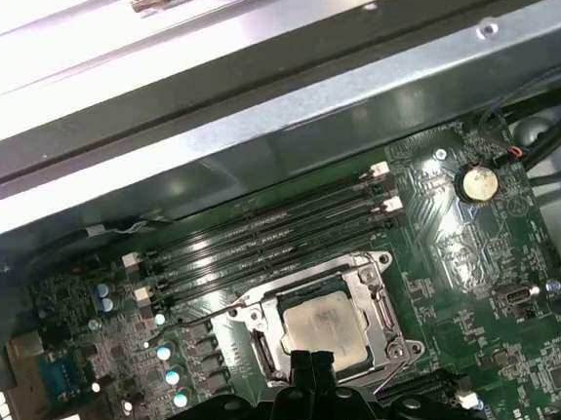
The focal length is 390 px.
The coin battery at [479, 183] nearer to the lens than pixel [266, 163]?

Nope

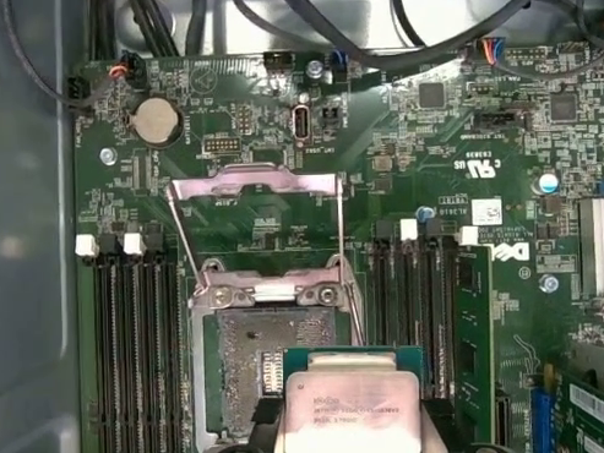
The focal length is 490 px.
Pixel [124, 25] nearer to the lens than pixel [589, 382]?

Nope

